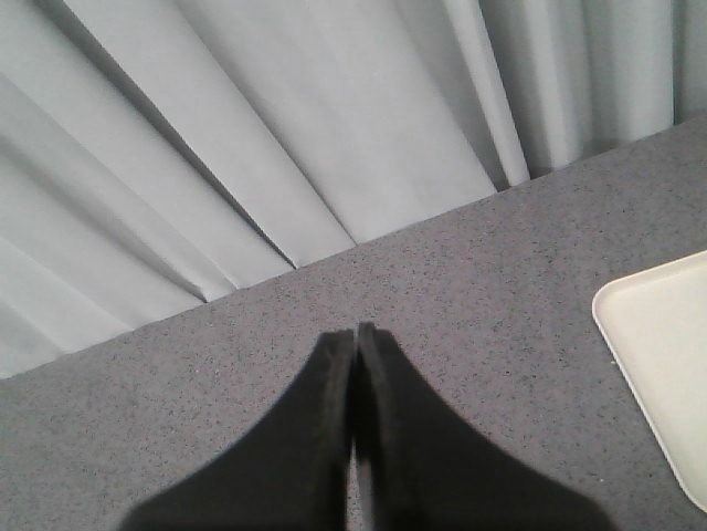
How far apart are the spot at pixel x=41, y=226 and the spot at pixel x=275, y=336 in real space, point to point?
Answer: 29.9 cm
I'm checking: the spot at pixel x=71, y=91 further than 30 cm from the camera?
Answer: yep
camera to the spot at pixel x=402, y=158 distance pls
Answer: 62.8 cm
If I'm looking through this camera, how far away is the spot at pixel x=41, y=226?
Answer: 63.0 cm
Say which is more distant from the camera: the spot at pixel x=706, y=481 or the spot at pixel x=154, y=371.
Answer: the spot at pixel x=154, y=371
